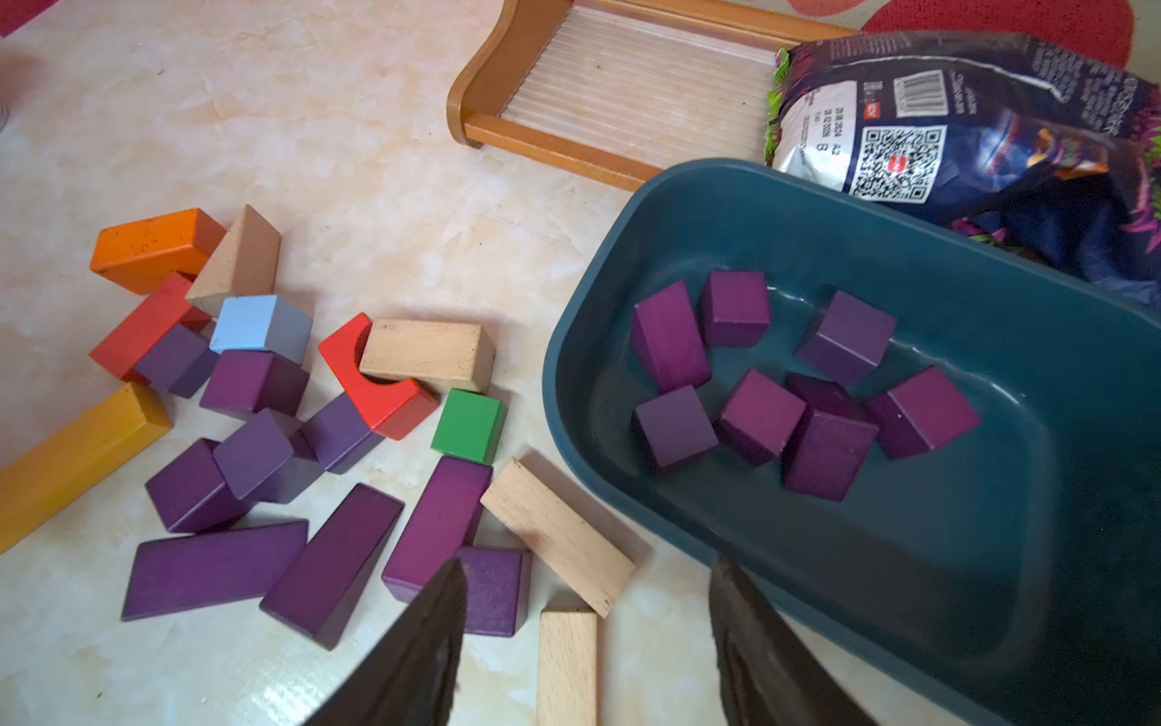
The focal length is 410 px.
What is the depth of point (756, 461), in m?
0.199
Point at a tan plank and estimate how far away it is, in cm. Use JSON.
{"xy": [530, 510], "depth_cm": 19.2}
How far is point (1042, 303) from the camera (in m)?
0.177
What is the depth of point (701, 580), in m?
0.192
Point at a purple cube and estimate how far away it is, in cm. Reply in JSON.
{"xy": [921, 412], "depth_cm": 18.6}
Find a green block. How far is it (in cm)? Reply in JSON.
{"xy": [469, 427], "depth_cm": 20.7}
